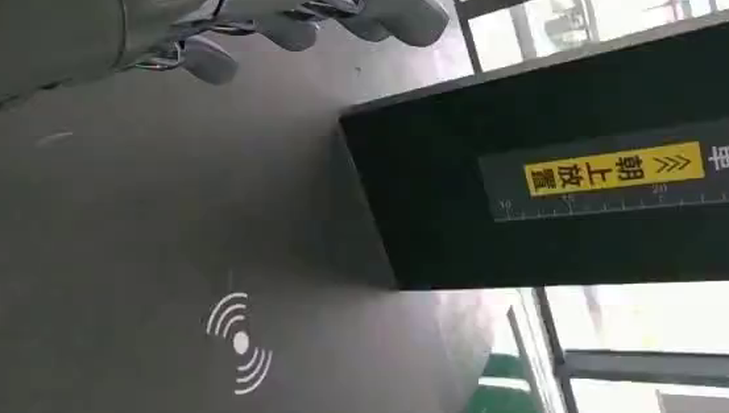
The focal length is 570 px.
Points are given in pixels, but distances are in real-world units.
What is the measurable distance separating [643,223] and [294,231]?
20.5cm

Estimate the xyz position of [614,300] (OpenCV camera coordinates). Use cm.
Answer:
(110.7, 41.5, 266.3)

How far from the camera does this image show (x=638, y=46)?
0.307 m

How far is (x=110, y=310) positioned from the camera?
225mm

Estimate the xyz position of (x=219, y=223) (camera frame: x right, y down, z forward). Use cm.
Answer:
(-7.6, 0.9, 28.9)

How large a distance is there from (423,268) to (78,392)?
0.888 feet

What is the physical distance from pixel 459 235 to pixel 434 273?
0.138 ft

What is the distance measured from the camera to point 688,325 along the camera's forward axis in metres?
2.509

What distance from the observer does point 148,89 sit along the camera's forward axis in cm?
25.6

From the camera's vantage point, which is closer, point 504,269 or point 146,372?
point 146,372

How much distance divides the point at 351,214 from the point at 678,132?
0.670ft

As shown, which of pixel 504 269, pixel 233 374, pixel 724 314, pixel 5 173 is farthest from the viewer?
pixel 724 314

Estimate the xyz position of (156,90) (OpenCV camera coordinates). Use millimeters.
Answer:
(-101, -56, 261)

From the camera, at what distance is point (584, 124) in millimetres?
334

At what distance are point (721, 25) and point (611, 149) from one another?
0.262ft

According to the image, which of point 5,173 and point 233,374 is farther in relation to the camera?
point 233,374

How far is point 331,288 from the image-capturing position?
37.7 centimetres

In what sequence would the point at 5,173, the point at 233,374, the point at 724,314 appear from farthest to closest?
the point at 724,314
the point at 233,374
the point at 5,173

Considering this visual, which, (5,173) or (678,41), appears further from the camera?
(678,41)

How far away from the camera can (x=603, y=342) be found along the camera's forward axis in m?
2.738

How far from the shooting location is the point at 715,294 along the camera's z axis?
2.424m

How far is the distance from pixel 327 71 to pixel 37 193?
24.7cm

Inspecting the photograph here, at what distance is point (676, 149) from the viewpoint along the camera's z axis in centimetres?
31.9
